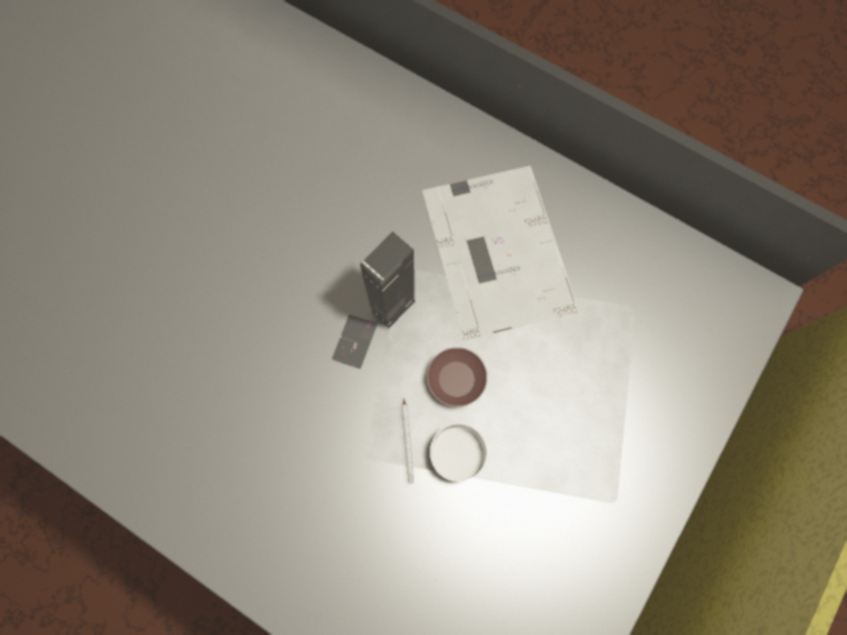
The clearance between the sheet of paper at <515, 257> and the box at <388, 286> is 7 centimetres.
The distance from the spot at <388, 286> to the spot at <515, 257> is 32 centimetres.
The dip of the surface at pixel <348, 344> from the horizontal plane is 0 deg.
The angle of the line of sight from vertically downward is 16 deg.
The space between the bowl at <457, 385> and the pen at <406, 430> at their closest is 5 centimetres.
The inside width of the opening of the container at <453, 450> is 9 centimetres.
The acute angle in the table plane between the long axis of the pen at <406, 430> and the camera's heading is 7 deg.
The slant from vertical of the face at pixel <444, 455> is 90 deg.
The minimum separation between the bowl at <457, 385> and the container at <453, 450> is 3 centimetres.
